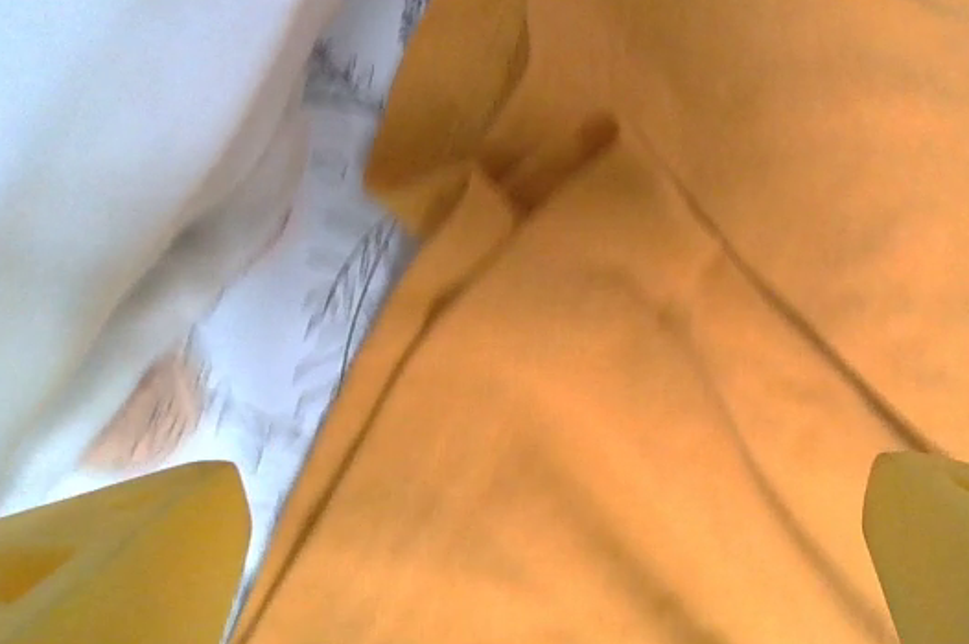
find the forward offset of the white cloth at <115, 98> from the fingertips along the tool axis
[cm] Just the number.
2
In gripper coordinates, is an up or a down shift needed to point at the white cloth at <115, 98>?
up
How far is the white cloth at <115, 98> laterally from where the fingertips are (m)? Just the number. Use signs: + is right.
-0.06
